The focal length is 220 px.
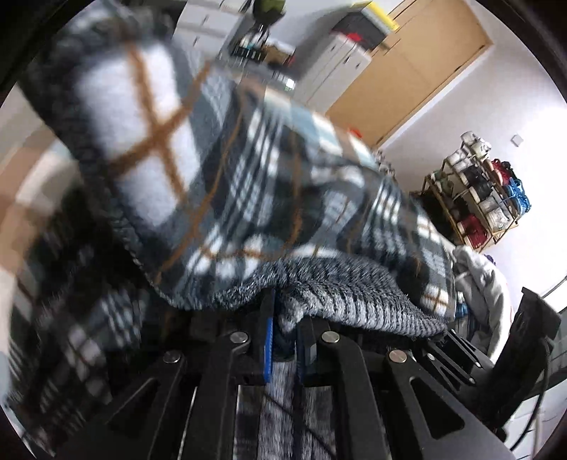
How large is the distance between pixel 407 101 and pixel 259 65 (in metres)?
1.496

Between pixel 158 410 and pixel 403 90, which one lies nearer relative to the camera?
pixel 158 410

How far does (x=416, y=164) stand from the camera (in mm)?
1579

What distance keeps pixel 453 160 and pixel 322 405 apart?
1.630m

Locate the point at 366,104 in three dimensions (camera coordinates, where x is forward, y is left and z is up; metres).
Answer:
(1.567, -0.764, 1.245)

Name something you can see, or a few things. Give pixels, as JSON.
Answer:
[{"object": "shoe rack", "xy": [478, 197]}, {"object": "large plaid fleece garment", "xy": [247, 184]}]

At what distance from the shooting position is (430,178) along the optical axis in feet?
4.130

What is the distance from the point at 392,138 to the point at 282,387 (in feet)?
7.700

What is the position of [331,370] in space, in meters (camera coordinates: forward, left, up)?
(0.063, -0.017, -0.043)

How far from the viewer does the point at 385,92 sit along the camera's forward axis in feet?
4.669

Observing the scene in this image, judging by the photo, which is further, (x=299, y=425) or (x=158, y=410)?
(x=299, y=425)

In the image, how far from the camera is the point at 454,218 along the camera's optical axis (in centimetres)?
109.3

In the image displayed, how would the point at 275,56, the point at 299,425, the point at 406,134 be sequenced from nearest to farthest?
1. the point at 299,425
2. the point at 275,56
3. the point at 406,134

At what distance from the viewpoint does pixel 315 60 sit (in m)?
1.030

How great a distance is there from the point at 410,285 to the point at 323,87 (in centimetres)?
138.5

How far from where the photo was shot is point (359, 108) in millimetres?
1605

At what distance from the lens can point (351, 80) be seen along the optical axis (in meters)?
1.025

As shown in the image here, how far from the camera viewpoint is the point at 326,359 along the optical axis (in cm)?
6.8
